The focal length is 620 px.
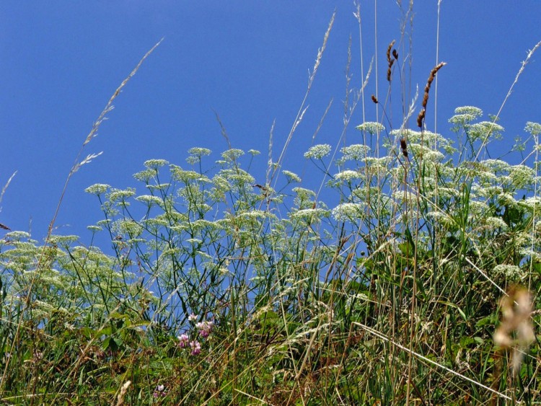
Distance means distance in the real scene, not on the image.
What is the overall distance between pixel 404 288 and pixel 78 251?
328cm

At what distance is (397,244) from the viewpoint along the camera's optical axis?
3441mm

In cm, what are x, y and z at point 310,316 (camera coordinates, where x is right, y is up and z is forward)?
(22, -63, 344)

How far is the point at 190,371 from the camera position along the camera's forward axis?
99.7 inches

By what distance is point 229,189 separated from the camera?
5.03m

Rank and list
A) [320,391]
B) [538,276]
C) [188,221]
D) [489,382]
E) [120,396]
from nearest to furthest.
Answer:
[120,396], [320,391], [489,382], [538,276], [188,221]

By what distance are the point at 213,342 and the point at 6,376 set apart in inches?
41.3

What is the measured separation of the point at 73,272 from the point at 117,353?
6.60ft

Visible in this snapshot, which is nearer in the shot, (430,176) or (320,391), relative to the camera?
(320,391)

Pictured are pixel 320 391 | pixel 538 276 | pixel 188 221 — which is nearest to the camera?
pixel 320 391

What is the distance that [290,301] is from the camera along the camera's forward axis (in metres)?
3.65

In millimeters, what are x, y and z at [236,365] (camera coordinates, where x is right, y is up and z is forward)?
(-140, -663, 2529)

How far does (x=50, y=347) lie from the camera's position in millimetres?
3070

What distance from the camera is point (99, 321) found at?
400 cm

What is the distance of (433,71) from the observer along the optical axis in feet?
6.95

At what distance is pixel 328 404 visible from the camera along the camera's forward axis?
2180mm

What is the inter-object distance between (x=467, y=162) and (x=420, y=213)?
4.09 feet

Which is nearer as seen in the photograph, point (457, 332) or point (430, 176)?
point (457, 332)

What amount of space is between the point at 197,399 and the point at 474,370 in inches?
50.6

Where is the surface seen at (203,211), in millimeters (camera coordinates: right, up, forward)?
(-545, -71, 5062)

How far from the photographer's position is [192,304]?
13.0 ft

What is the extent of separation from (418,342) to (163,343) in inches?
65.4
